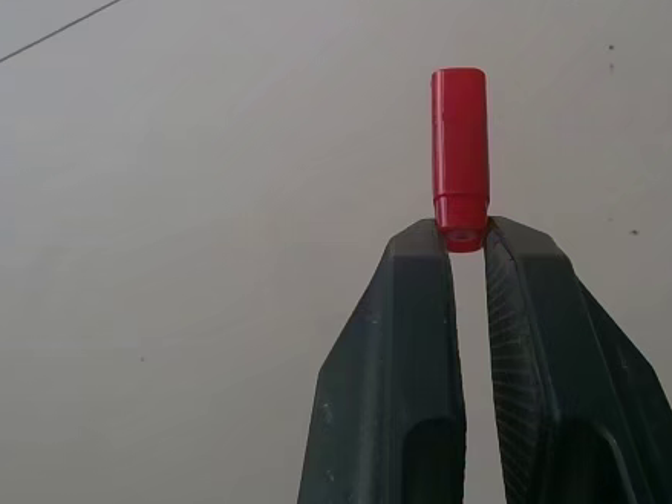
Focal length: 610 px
How much does the cap measure along its longest side? Measure in inches.
Maybe 1.3 inches.
Depth estimate for the cap, please. Measure in inches.
It's 4.0 inches away.
